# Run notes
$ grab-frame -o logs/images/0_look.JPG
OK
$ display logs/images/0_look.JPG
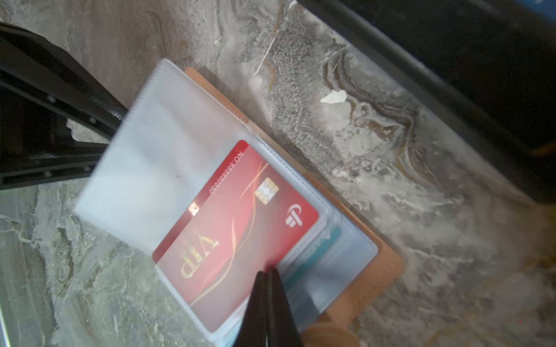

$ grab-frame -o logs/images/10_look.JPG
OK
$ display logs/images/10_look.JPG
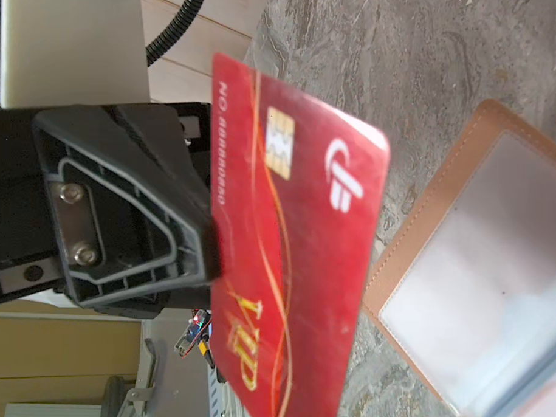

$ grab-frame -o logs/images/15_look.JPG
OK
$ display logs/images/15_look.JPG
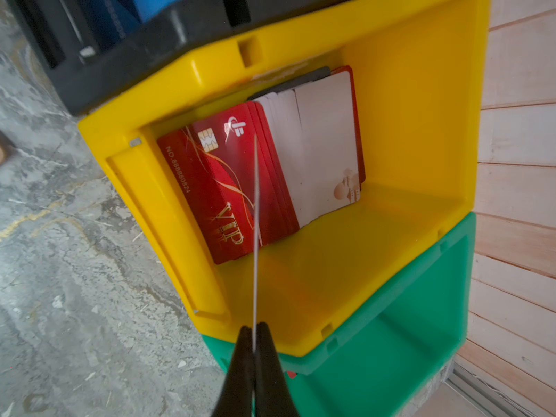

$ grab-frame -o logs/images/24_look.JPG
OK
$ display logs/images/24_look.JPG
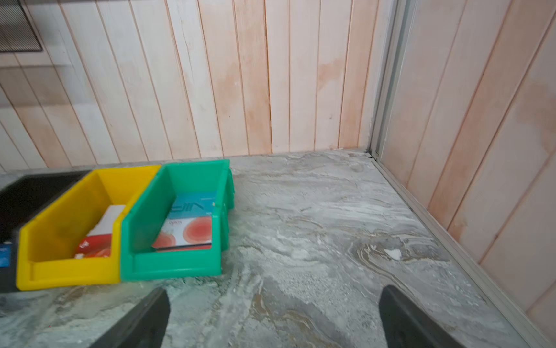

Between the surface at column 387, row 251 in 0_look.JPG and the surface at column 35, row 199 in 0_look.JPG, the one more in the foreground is the surface at column 387, row 251 in 0_look.JPG.
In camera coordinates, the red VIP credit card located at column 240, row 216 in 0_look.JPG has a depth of 10.0 cm.
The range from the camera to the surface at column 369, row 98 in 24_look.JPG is 56.2 cm.
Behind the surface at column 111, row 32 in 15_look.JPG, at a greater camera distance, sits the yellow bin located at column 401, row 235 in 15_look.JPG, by 5.2 cm.
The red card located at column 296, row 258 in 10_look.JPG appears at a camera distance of 7.9 cm.
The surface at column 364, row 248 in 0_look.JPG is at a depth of 8.7 cm.
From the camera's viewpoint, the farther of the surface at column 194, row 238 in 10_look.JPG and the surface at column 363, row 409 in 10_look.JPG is the surface at column 363, row 409 in 10_look.JPG.
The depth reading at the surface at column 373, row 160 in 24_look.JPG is 54.2 cm.
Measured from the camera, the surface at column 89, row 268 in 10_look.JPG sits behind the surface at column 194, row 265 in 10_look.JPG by 4.0 cm.
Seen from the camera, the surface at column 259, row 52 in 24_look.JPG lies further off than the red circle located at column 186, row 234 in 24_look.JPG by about 17.9 cm.
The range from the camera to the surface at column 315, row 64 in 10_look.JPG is 36.5 cm.
